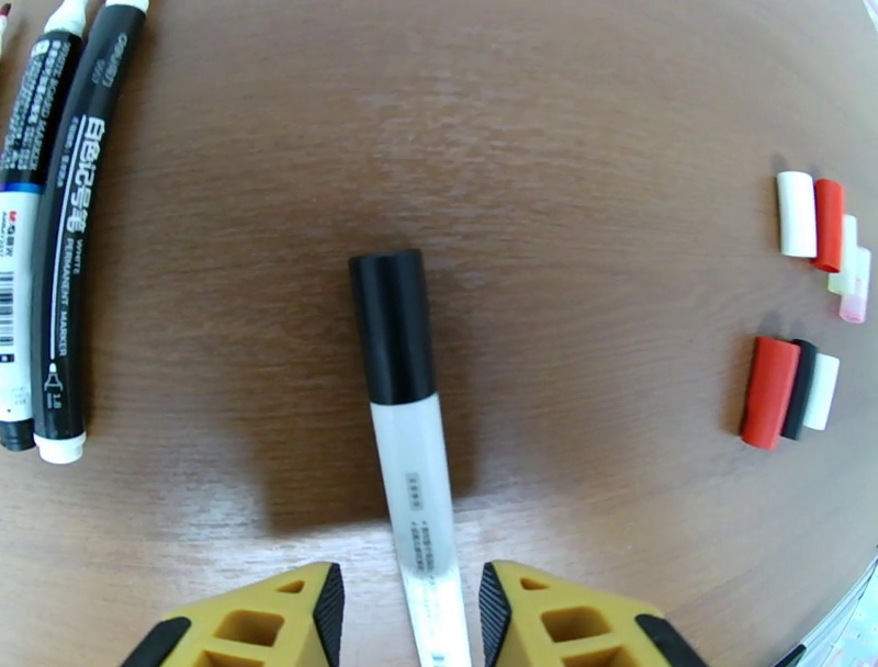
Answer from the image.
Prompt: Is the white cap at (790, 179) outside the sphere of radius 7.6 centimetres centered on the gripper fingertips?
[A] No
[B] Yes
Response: [B] Yes

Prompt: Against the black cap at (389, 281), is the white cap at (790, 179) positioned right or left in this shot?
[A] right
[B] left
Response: [A] right

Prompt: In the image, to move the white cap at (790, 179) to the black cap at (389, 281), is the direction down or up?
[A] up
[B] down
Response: [B] down

